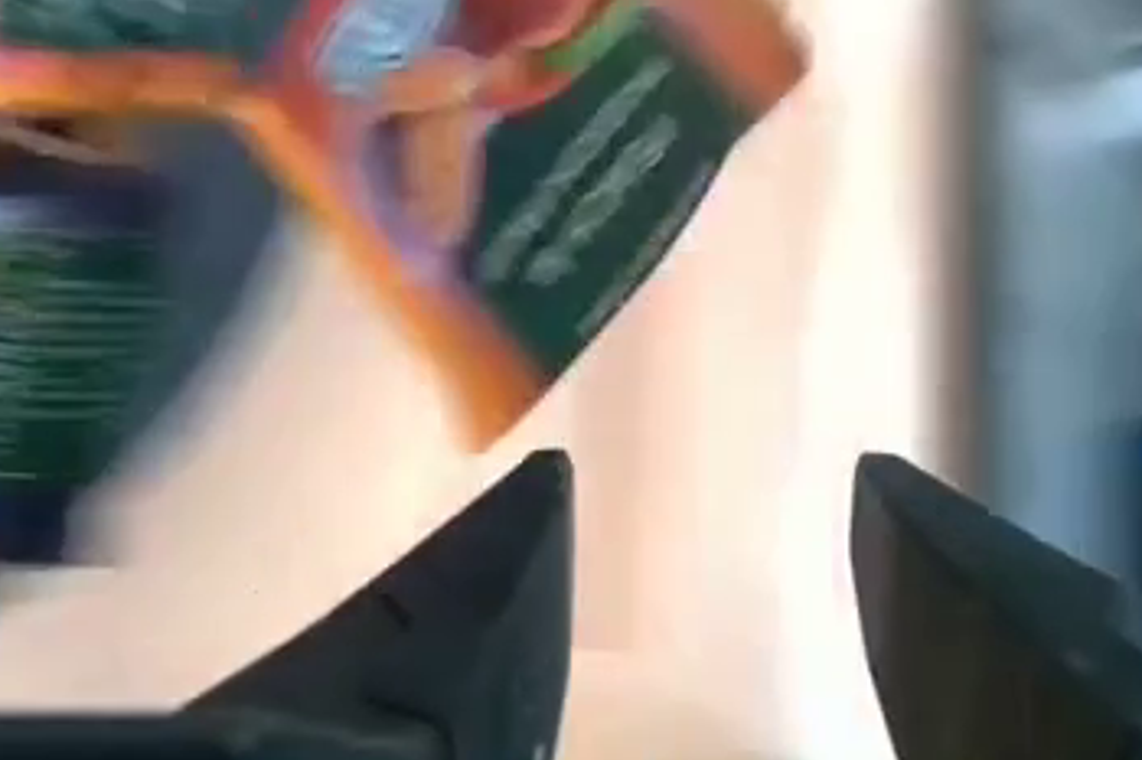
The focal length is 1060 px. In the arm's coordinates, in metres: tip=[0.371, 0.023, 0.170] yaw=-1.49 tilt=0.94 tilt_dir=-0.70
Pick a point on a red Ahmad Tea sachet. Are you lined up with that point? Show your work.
Red Ahmad Tea sachet: at (510, 96)
Spot straight below the gripper: (105, 561)
Error right in the picture ≈ -0.010 m, after correcting for the viewing angle (in raw pixels, the point is right of the landing spot)
Error up in the picture ≈ 0.054 m
Picture right, in the arm's axes = (cos(yaw), sin(yaw)) = (cos(-1.49), sin(-1.49)) = (0.081, -0.997)
Picture up, in the arm's axes = (-sin(yaw), cos(yaw)) = (0.997, 0.081)
Move = error right × picture right + error up × picture up = -0.010 × (0.081, -0.997) + 0.054 × (0.997, 0.081) = (0.053, 0.014) m
Goal = tip + move = (0.371, 0.023) + (0.053, 0.014) = (0.424, 0.037) m
Distance to move = √(0.053² + 0.014²) = 0.055 m
Lined up (within 0.02 m)? 0.055 ≥ 0.02, so no
